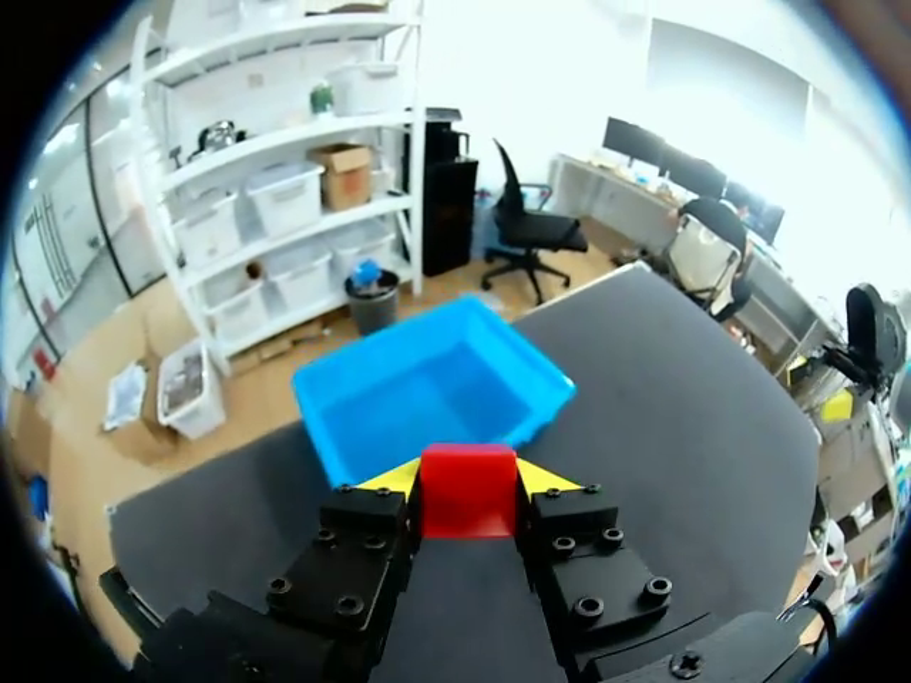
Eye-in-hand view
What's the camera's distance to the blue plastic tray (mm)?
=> 366 millimeters
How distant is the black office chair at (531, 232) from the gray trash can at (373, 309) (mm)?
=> 811 millimeters
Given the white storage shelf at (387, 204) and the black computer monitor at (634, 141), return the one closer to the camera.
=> The white storage shelf
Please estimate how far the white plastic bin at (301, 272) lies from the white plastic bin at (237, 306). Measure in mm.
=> 330 millimeters
